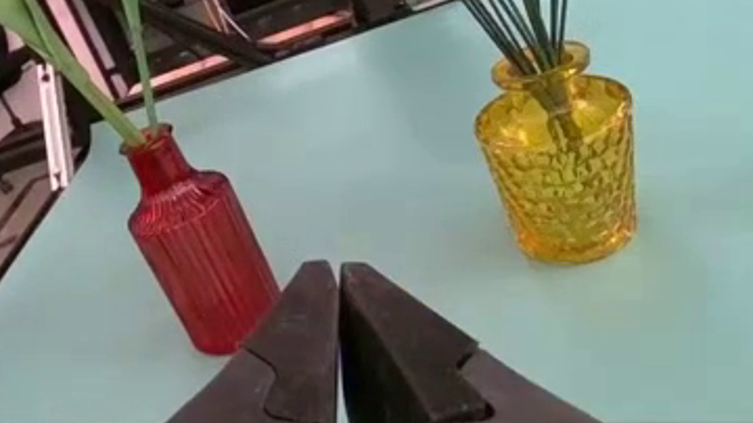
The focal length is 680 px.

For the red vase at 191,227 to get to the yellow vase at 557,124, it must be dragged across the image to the right.
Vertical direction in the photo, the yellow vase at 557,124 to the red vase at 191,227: down.
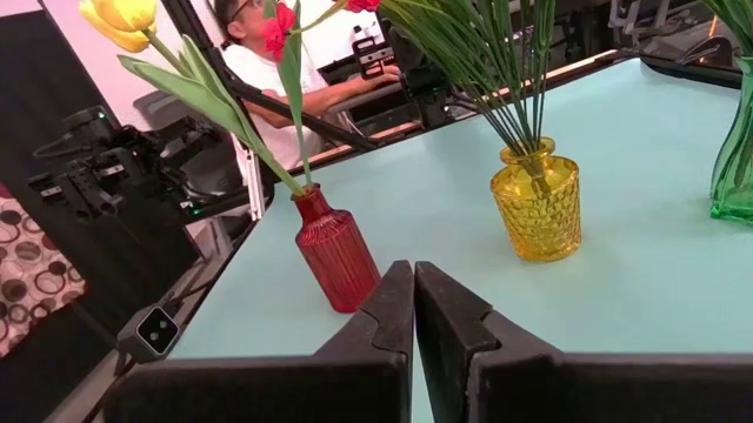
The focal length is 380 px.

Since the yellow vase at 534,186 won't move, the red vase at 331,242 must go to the right in the image to meet it.
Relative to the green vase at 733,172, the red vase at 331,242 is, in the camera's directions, 12 in to the left, 2 in down and 2 in forward.
